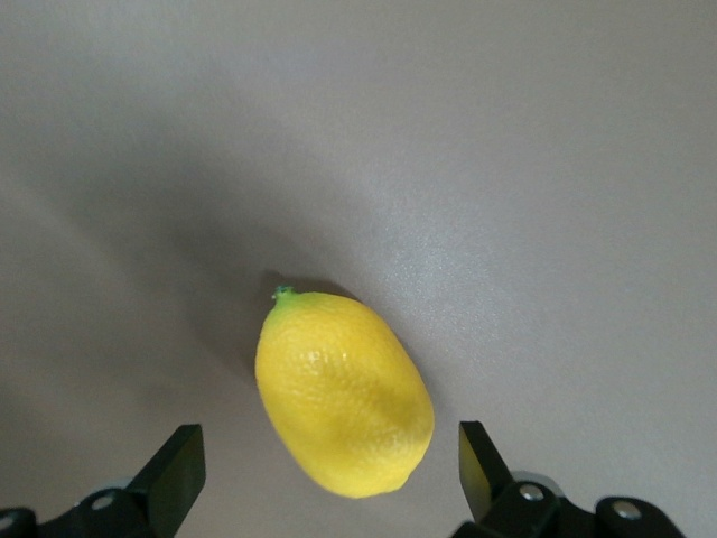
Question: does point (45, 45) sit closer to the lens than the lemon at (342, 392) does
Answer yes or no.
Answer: No.

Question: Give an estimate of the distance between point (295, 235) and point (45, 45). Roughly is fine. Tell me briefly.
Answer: Just about 5 inches.

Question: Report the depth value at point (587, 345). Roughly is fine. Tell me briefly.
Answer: I'd say 8 inches.

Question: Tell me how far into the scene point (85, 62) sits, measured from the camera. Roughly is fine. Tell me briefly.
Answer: Maybe 7 inches.

